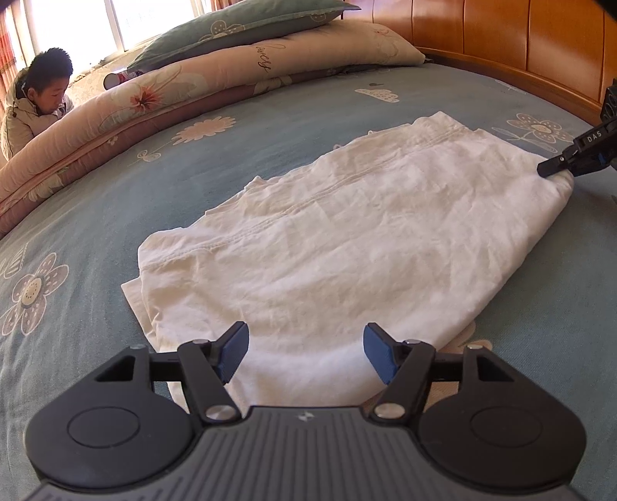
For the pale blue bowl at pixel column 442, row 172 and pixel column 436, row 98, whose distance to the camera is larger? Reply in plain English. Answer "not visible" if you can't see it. not visible
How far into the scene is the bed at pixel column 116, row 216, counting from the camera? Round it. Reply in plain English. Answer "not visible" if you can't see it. The z-distance from the camera to the bed at pixel column 116, row 216 is 38cm.
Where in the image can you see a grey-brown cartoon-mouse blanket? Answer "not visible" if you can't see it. not visible
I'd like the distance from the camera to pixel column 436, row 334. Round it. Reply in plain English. The distance from the camera to pixel column 436, row 334 comes out to 16cm.
